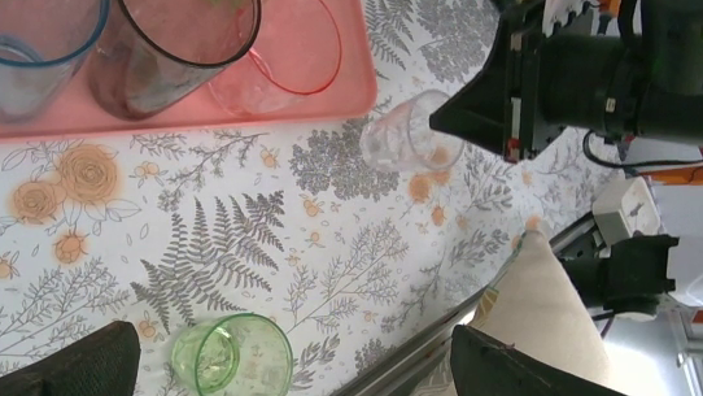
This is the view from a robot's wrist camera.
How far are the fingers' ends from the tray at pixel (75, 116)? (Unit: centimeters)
roughly 30 cm
